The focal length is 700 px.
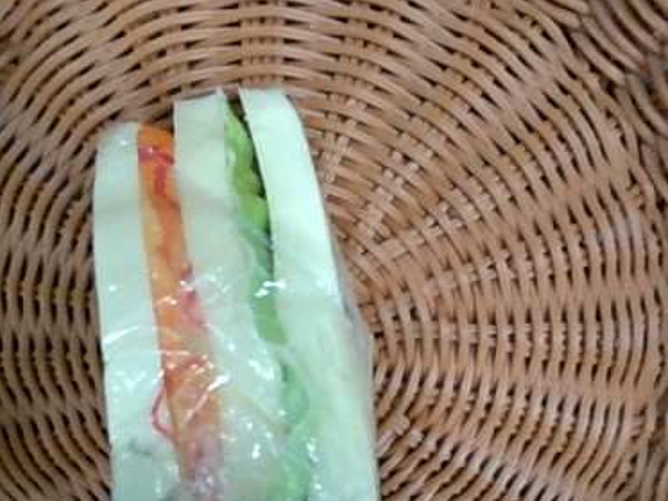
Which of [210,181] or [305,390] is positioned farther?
[210,181]

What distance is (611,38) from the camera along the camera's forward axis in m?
0.177

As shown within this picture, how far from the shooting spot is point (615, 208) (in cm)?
18.6

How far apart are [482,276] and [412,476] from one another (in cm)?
6.2

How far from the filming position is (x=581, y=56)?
18.7 centimetres

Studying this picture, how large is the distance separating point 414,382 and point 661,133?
0.091 metres

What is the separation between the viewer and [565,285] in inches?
7.40

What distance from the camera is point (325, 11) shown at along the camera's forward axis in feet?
0.611

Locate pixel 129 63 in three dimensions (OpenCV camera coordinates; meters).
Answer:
(-0.054, -0.049, 0.187)

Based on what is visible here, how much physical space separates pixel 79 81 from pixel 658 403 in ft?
0.599

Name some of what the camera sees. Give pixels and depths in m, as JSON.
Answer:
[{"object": "sandwich", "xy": [235, 417], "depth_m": 0.121}, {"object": "basket", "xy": [611, 328], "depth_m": 0.187}]

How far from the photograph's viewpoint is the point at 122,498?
0.115 metres

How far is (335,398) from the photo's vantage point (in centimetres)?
12.9

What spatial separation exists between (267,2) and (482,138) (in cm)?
6.6

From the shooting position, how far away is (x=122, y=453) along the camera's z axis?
118mm

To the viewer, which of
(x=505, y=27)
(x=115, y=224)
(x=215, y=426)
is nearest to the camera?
(x=215, y=426)

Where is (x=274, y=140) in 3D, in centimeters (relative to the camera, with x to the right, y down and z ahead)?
(-1.3, -2.4, 15.9)

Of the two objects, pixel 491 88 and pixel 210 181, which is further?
pixel 491 88
